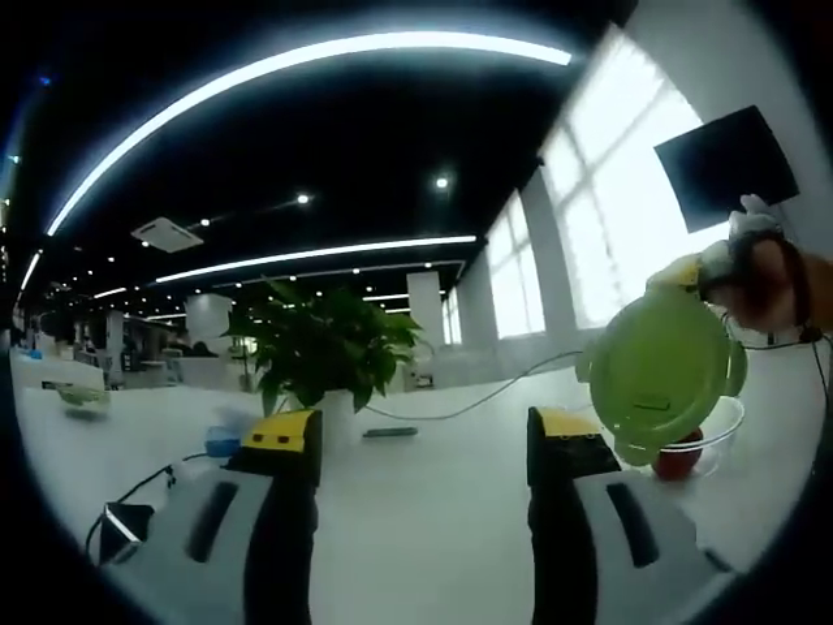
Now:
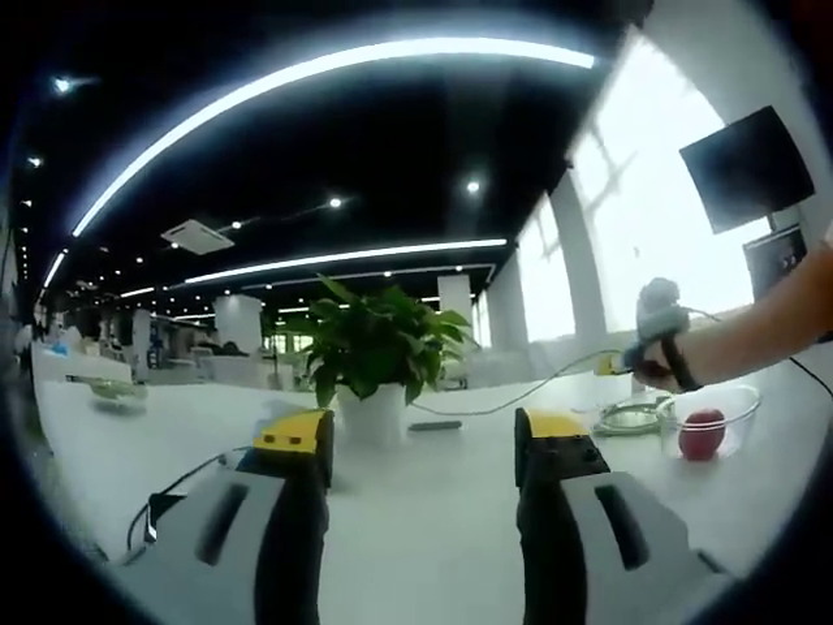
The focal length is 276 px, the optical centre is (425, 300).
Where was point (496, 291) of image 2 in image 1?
[466, 287]
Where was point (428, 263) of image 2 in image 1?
[397, 260]
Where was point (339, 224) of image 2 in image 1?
[306, 221]
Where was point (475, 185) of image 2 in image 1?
[445, 181]
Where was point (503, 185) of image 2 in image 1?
[473, 181]
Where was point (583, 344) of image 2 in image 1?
[553, 341]
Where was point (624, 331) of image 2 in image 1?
[594, 328]
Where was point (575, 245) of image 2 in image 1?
[546, 242]
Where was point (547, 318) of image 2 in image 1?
[516, 315]
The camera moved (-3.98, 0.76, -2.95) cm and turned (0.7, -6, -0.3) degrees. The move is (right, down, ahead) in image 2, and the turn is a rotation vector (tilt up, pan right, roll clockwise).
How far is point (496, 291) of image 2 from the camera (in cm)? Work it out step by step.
Same point in image 1: (466, 287)
Lens distortion: small
With the camera's turn undone = (466, 287) rotated by (-0.7, 6, 0.3) degrees = (496, 290)
Parallax in y = 290 - 291 = -1 px, too small to triangulate
Depth: about 612.4 cm
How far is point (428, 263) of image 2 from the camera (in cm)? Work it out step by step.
Same point in image 1: (397, 260)
Lens distortion: small
With the camera's turn undone = (397, 260) rotated by (-0.7, 6, 0.3) degrees = (426, 264)
Parallax in x = 426 - 428 = -2 px, too small to triangulate
Depth: about 531.0 cm
